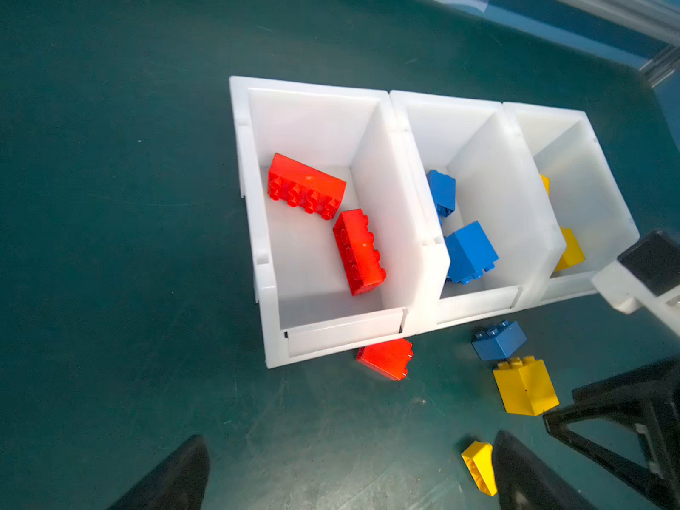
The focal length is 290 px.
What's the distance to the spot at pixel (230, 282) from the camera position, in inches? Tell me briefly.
Maybe 9.1 inches.

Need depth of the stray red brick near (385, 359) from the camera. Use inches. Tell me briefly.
About 8.9 inches from the camera.

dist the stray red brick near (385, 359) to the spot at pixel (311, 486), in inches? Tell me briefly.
I get 3.9 inches.

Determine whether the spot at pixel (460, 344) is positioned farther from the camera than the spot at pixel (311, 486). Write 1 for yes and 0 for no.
1

